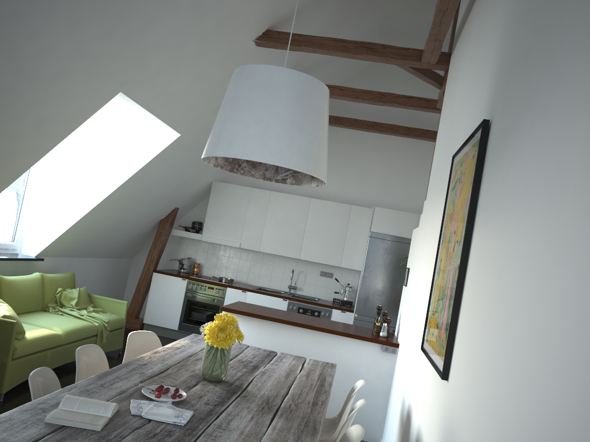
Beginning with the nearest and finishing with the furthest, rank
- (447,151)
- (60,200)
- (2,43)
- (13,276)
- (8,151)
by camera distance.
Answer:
(2,43) < (447,151) < (8,151) < (13,276) < (60,200)

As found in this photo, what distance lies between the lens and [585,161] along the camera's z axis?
117cm

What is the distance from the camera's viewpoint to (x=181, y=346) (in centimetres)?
345

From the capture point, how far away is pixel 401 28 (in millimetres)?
6870

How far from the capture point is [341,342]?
4689 millimetres

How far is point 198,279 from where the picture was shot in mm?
7258

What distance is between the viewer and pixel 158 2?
363 centimetres

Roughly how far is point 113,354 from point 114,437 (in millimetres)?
4387

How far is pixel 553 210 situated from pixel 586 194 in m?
0.19

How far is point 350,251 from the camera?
7297 millimetres

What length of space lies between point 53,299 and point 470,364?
4.92 meters

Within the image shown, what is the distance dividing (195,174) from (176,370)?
4411 millimetres

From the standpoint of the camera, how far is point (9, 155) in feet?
13.0

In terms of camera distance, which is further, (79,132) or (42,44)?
(79,132)

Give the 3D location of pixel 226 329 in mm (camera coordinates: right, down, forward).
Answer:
(-370, 584, 2748)

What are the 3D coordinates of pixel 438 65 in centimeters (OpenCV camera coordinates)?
(133, -144, 473)

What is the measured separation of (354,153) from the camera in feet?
25.8

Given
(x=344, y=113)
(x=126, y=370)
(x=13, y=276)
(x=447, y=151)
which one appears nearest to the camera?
(x=126, y=370)

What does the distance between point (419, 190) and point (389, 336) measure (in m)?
3.35

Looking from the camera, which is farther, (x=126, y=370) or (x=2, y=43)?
(x=2, y=43)

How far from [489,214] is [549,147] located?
0.61m

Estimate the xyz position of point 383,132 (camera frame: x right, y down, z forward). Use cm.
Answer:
(129, -129, 743)

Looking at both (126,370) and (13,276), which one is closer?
(126,370)
